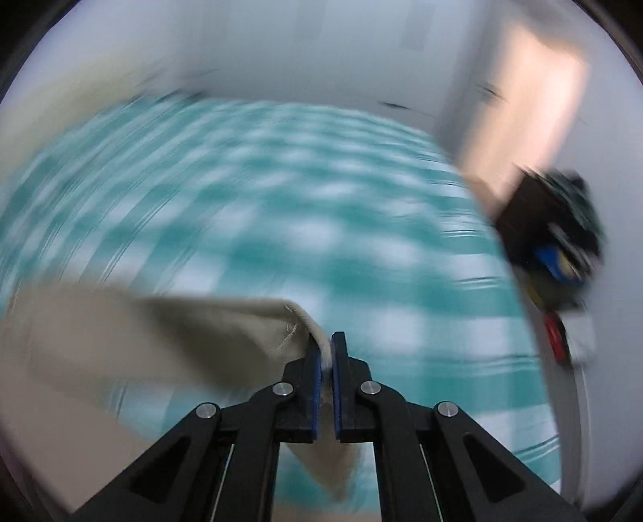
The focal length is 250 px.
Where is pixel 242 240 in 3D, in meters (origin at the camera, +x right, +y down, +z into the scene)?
(-0.160, -0.066, 0.456)

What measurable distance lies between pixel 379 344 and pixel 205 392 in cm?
26.8

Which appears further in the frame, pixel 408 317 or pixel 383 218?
pixel 383 218

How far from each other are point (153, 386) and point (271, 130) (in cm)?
87.2

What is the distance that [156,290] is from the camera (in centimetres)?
36.6

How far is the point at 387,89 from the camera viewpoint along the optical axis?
1.427 m

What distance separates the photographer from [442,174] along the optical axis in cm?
74.3

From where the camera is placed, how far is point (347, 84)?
143.8 centimetres

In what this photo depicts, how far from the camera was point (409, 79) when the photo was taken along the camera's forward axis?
1330 mm

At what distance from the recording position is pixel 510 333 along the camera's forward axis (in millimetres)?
368

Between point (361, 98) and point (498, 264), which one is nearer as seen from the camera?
point (498, 264)

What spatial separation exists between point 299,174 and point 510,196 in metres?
1.424

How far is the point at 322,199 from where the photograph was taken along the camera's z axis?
0.557 m

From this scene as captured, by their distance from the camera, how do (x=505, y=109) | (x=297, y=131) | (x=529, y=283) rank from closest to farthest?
1. (x=297, y=131)
2. (x=529, y=283)
3. (x=505, y=109)

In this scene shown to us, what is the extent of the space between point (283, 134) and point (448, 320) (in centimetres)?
78.8

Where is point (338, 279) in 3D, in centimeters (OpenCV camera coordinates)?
(2.3, 0.8, 43.2)

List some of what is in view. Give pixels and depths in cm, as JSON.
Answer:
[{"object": "bed", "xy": [281, 192], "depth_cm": 55.8}]

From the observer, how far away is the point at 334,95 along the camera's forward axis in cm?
151.9
